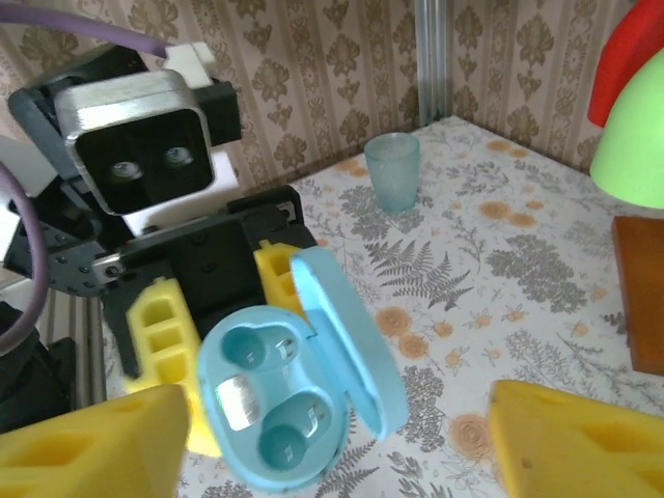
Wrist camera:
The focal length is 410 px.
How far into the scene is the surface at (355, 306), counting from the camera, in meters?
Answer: I'd say 0.103 meters.
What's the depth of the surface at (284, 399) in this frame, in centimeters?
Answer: Its depth is about 12.4 centimeters.
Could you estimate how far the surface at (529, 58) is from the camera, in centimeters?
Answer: The depth is 62.4 centimeters.
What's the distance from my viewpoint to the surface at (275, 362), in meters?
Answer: I'd estimate 0.133 meters.
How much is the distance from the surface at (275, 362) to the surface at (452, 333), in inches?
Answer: It comes to 13.4 inches.
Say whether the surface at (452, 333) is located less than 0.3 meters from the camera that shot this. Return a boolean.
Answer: false
